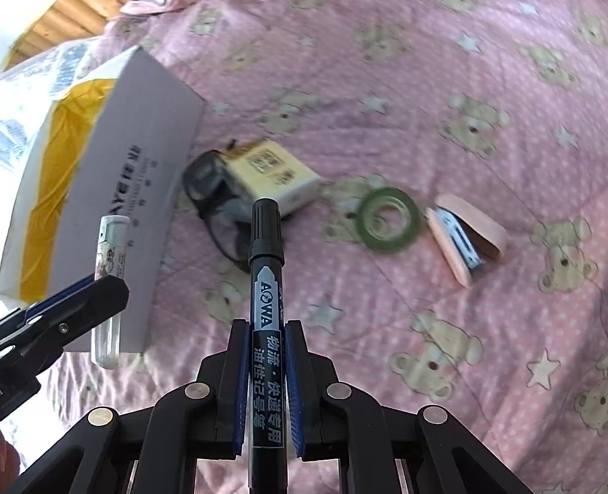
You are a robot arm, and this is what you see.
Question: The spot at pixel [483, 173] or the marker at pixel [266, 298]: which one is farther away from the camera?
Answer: the spot at pixel [483, 173]

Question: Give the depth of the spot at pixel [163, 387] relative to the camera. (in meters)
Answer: approximately 0.273 meters

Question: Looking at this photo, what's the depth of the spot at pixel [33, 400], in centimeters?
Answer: approximately 37.8 centimeters

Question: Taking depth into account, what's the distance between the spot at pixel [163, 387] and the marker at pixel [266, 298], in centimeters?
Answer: approximately 22.9 centimeters

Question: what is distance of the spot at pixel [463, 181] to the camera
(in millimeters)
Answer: approximately 217 millimeters

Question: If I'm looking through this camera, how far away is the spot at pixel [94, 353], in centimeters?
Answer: approximately 13.3 centimeters

